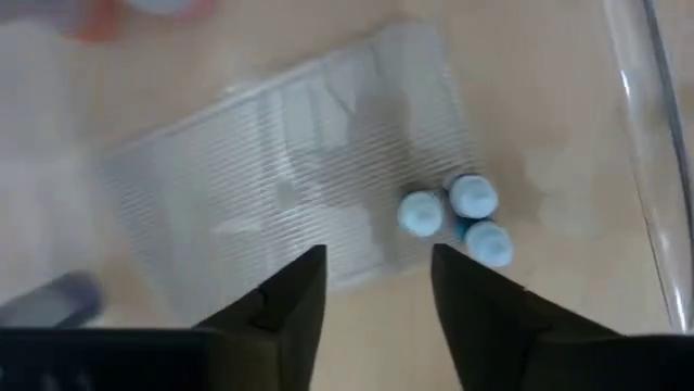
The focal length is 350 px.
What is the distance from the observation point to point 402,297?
0.201 m

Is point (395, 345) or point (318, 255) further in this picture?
point (395, 345)

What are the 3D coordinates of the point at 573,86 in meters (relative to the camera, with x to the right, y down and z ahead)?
(0.110, -0.056, 0.172)

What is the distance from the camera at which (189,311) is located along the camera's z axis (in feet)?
0.703

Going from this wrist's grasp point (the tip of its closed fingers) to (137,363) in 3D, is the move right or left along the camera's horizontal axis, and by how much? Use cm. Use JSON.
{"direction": "left", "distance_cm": 3.2}

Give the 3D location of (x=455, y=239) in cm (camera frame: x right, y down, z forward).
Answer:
(5.8, 2.2, 19.1)

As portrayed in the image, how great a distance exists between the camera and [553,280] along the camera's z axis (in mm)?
192

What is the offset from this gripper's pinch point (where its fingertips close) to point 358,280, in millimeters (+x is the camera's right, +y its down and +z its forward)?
(-6, 27, 92)

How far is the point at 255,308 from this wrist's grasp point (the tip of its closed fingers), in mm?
53

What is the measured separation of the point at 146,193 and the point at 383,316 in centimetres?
15.4

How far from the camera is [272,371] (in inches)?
2.15

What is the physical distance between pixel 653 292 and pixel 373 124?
6.97 inches

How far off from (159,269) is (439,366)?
0.582ft

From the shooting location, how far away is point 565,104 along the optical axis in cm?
17.4

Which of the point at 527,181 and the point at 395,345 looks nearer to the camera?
the point at 527,181

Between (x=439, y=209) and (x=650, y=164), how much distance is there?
110 mm

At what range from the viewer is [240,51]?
18.2 centimetres

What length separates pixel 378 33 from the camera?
17.5 cm

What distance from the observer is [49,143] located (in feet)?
0.658

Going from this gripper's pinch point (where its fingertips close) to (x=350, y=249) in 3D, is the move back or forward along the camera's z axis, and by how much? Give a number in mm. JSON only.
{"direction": "forward", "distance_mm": 88}

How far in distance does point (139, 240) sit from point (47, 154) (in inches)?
2.82

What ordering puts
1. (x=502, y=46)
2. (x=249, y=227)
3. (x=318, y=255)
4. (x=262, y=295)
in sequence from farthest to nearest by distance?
(x=249, y=227) > (x=502, y=46) > (x=318, y=255) > (x=262, y=295)

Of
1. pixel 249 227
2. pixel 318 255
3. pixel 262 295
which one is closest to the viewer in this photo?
pixel 262 295

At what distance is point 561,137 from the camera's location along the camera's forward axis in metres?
0.177

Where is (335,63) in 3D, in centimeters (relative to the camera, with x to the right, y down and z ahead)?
(-0.8, -6.9, 17.9)

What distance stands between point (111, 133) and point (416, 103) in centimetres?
17.0
